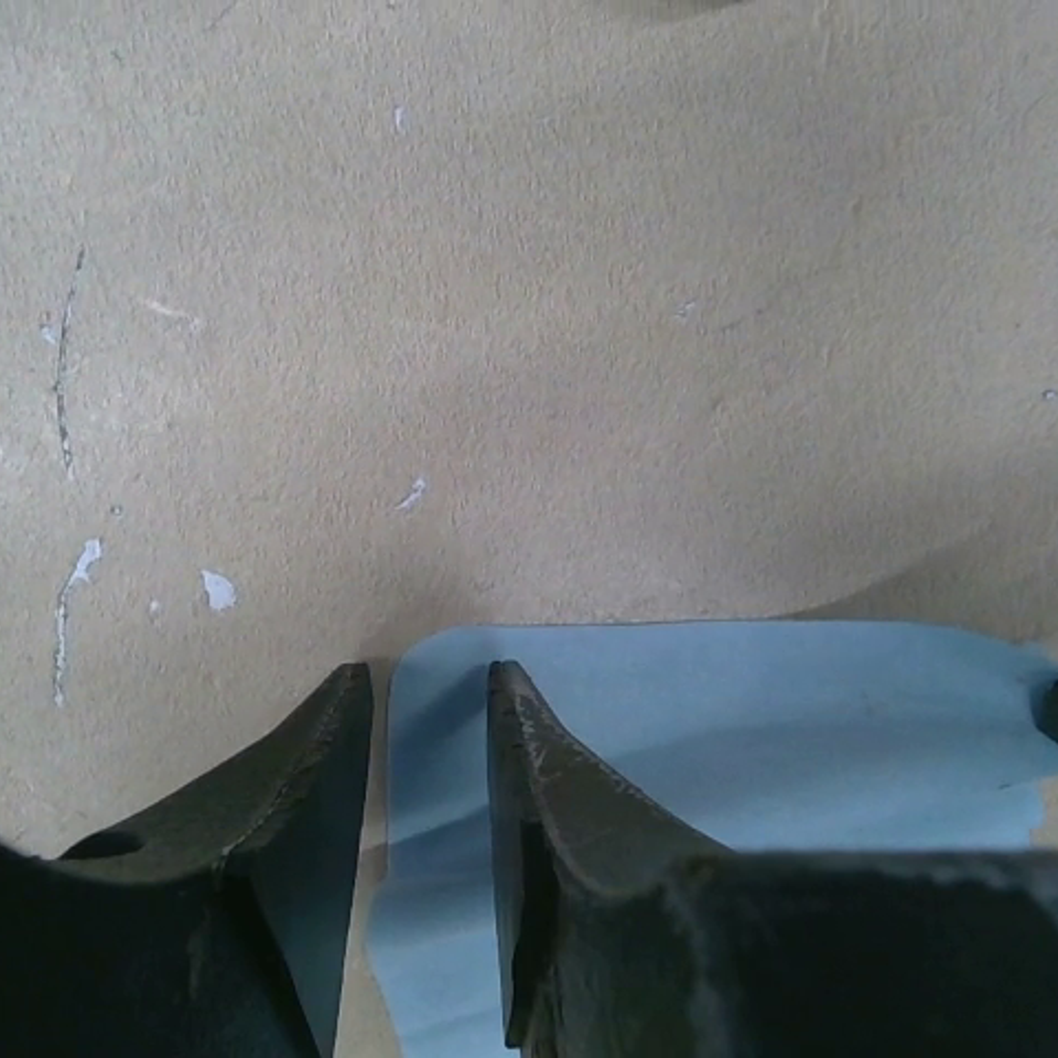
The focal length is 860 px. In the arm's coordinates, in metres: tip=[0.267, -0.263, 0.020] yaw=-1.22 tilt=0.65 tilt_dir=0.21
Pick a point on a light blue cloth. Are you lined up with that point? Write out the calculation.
Light blue cloth: pixel (776, 732)
Spot straight below the gripper: (427, 670)
Offset right in the picture ≈ 0.067 m
Offset up in the picture ≈ -0.016 m
Picture right, in the arm's axes = (cos(yaw), sin(yaw)) = (cos(-1.22), sin(-1.22)) = (0.344, -0.939)
Picture up, in the arm's axes = (-sin(yaw), cos(yaw)) = (0.939, 0.344)
Move = offset right × picture right + offset up × picture up = 0.067 × (0.344, -0.939) + (-0.016) × (0.939, 0.344) = (0.008, -0.068) m
New position = tip + move = (0.267, -0.263) + (0.008, -0.068) = (0.275, -0.331) m
Distance to move = √(0.008² + (-0.068)²) = 0.068 m
Lined up (within 0.02 m)? 0.068 ≥ 0.02, so no
